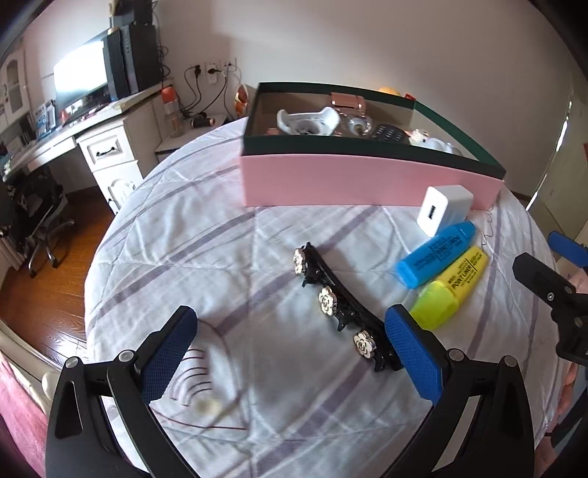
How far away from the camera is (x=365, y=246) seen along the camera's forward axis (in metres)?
0.150

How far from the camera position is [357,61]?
0.897m

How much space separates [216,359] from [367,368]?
0.249 ft

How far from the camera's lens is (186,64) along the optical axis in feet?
2.759

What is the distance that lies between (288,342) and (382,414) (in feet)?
0.205

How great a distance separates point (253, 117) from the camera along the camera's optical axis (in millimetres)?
184

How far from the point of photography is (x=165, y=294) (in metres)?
0.119

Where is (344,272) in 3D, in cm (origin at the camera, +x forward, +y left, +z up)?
(13.6, -3.5, -1.8)

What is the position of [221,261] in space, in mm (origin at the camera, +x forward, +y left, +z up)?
(137, 42, -12)

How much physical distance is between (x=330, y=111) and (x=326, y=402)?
0.214 metres

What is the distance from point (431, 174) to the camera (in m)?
0.158

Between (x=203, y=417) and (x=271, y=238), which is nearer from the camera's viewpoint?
(x=203, y=417)

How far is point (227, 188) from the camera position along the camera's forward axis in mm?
188

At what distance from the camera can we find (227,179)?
197 mm

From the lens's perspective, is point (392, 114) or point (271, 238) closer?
point (271, 238)

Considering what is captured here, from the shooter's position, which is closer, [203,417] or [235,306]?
[203,417]
